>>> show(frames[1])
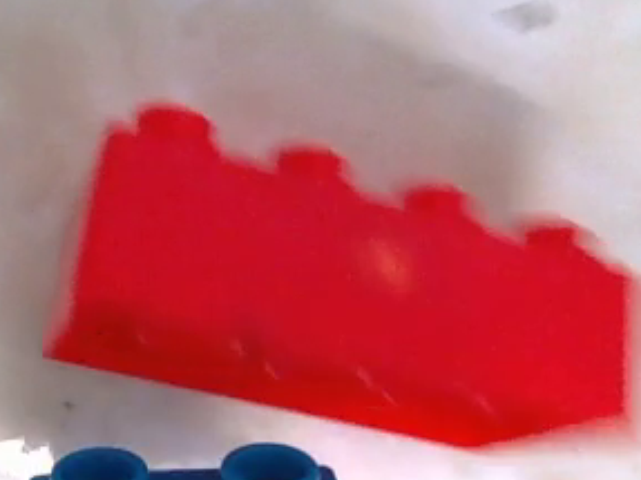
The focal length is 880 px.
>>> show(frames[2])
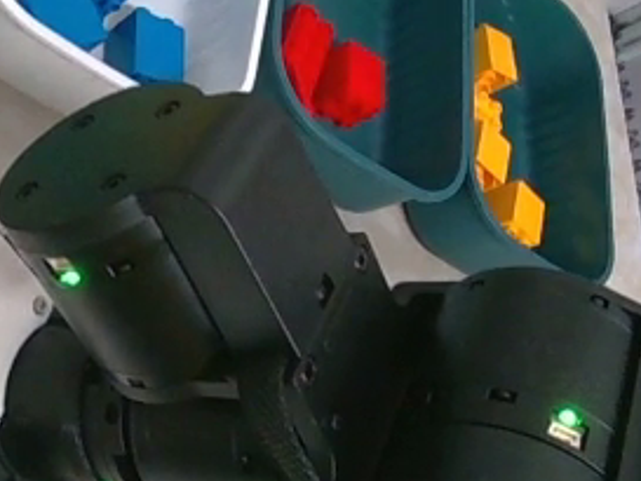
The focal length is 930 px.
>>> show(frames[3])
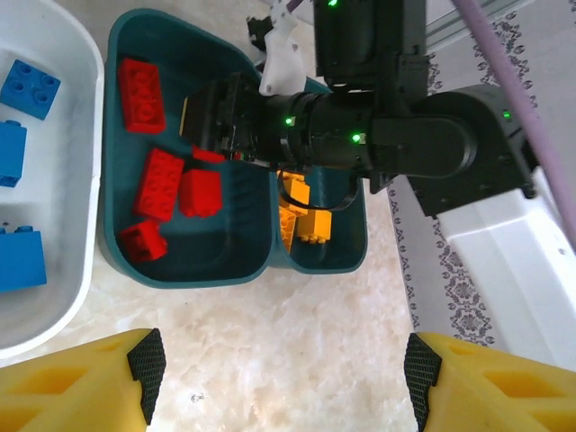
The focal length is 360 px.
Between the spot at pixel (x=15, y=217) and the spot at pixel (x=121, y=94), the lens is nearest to the spot at pixel (x=15, y=217).
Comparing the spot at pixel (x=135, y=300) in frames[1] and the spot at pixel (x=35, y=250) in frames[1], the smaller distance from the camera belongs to the spot at pixel (x=135, y=300) in frames[1].
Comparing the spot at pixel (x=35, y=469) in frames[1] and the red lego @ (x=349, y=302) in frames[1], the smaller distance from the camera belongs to the red lego @ (x=349, y=302) in frames[1].
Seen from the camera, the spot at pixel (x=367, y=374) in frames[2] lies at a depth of twenty-three centimetres.
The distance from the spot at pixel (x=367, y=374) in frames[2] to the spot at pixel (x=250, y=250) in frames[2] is six centimetres.
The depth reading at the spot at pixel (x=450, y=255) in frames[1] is ten centimetres.
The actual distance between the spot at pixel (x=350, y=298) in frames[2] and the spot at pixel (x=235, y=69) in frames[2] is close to twenty-eight centimetres.
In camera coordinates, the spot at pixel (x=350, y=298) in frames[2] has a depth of twenty-three centimetres.
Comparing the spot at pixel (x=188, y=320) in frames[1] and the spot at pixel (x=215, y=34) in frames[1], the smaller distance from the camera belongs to the spot at pixel (x=188, y=320) in frames[1].
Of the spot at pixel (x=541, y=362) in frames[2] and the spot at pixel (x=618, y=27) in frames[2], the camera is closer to the spot at pixel (x=541, y=362) in frames[2].
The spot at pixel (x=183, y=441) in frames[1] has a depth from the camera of twelve centimetres.
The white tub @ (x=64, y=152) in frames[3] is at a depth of twenty-nine centimetres.
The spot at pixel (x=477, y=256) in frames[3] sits twenty-one centimetres from the camera.
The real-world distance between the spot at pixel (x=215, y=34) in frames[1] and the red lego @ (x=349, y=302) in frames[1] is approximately four centimetres.
